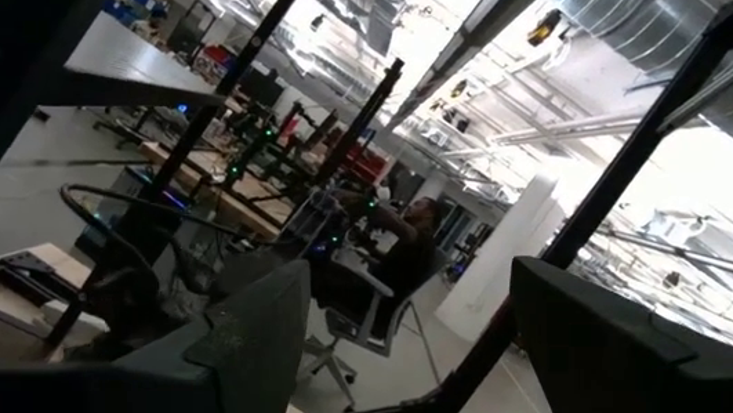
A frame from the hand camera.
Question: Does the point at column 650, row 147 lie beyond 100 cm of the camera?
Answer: No

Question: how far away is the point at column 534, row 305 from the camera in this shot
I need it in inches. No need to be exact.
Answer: 4 in

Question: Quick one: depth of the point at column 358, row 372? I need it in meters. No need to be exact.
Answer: 3.43 m

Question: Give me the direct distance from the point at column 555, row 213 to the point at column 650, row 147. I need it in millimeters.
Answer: 4356 mm

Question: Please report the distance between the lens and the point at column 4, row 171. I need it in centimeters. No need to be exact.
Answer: 275 cm

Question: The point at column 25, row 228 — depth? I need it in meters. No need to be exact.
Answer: 2.39 m

